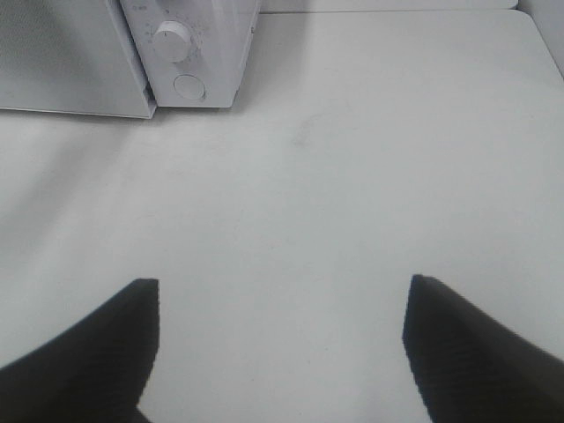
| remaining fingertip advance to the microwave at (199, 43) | 389 millimeters |
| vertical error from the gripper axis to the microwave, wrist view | Up 55 millimeters |
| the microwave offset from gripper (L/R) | Left 78 millimeters |
